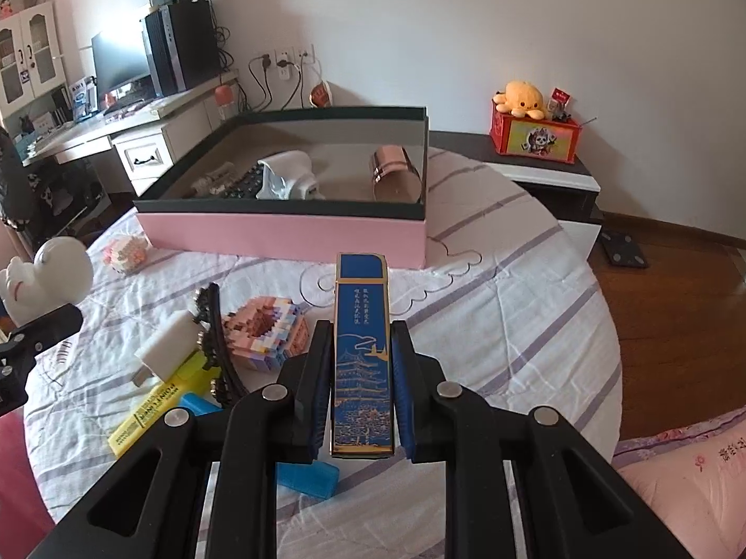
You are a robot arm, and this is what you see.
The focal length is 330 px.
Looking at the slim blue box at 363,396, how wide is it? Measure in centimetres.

1.8

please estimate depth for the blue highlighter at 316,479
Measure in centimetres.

12.5

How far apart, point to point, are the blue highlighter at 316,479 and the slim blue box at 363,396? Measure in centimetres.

7.7

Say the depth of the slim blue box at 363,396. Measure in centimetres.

9.0

